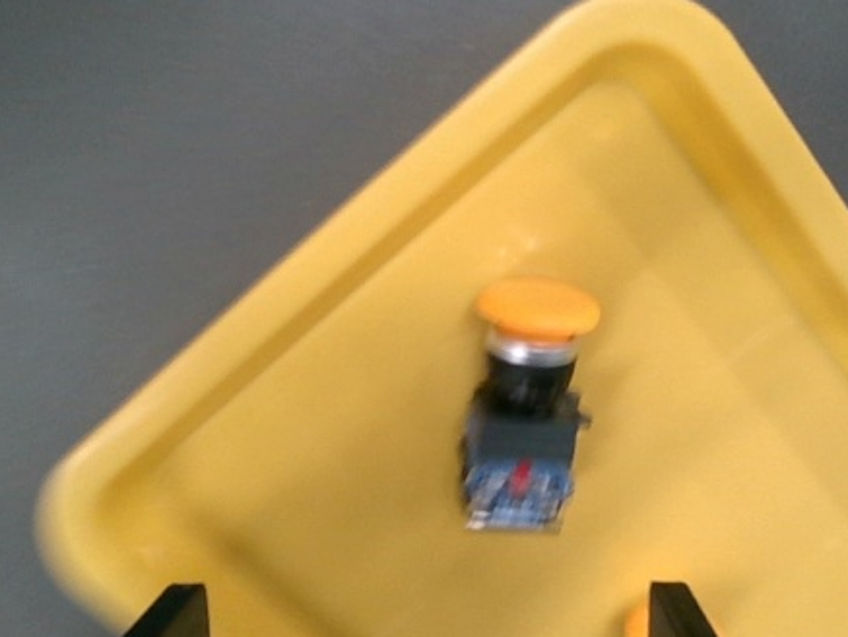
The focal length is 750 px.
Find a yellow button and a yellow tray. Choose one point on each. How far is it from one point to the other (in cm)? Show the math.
Yellow button: pixel (524, 307), depth ≈ 23.8 cm
Yellow tray: pixel (788, 453), depth ≈ 28.8 cm
Difference across the image ≈ 11.8 cm
Depth difference = 28.8 - 23.8 = 5.0 cm
Straight-line distance = sqrt(difference across the image^2 + depth difference^2) = sqrt(11.8^2 + 5.0^2) = 12.8 cm
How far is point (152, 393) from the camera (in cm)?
23.5
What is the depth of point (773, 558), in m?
0.301
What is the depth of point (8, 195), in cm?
24.3
